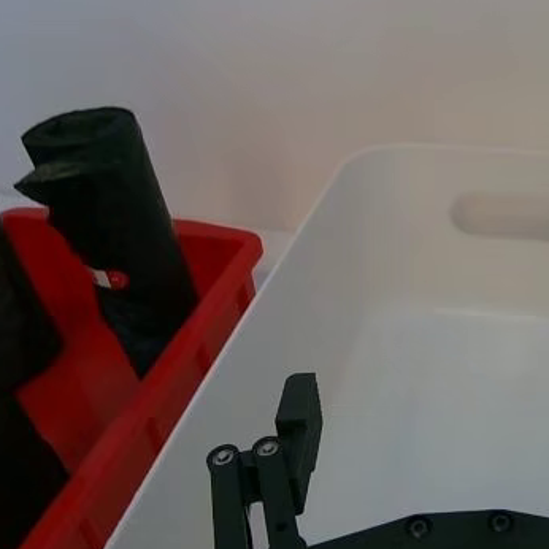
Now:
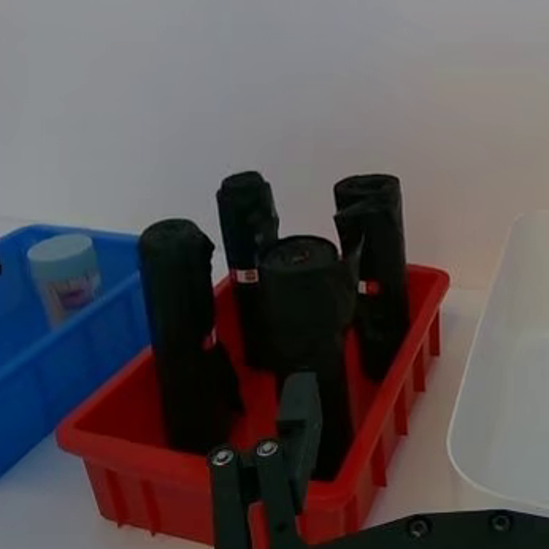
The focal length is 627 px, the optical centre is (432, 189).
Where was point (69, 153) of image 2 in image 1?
out of view
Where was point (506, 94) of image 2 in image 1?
out of view
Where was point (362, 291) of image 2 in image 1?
[103, 283]
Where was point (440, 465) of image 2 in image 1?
hidden
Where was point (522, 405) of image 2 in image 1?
[359, 420]
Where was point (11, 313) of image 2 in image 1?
out of view
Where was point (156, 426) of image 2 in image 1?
out of view
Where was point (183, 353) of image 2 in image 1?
out of view
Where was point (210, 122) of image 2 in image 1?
out of view
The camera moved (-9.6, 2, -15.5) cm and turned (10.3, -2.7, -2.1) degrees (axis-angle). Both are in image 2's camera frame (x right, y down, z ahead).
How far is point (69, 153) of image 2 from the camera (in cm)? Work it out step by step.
Same point in image 1: out of view, so can't triangulate
Depth by eye ≈ 70.5 cm
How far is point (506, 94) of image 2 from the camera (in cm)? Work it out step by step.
Same point in image 1: out of view, so can't triangulate
Depth by eye ≈ 53.8 cm
